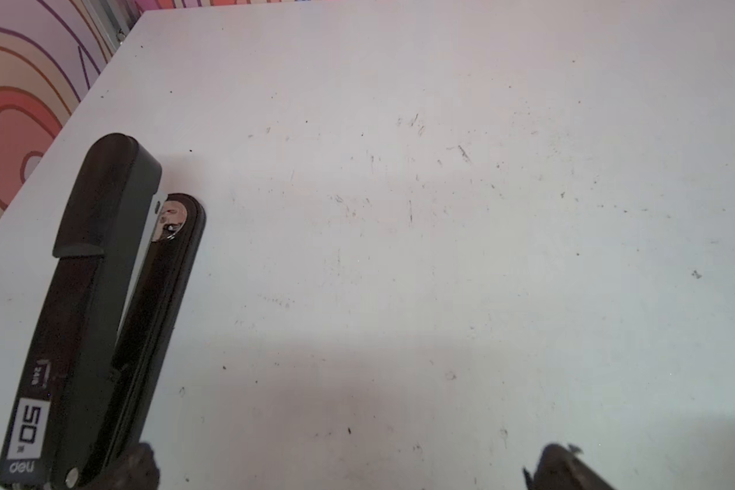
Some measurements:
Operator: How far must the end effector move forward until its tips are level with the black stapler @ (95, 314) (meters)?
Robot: 0.073 meters.
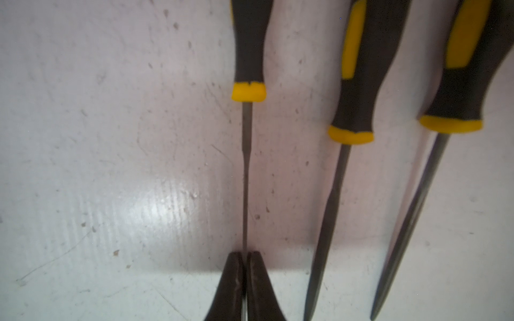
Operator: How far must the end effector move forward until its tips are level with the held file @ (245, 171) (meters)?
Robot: 0.012 meters.
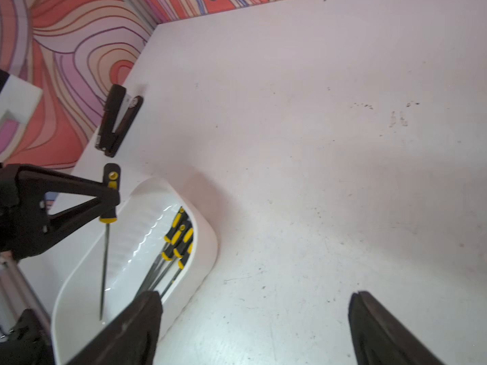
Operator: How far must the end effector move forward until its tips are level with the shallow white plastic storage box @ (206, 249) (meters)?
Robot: 0.152 meters.
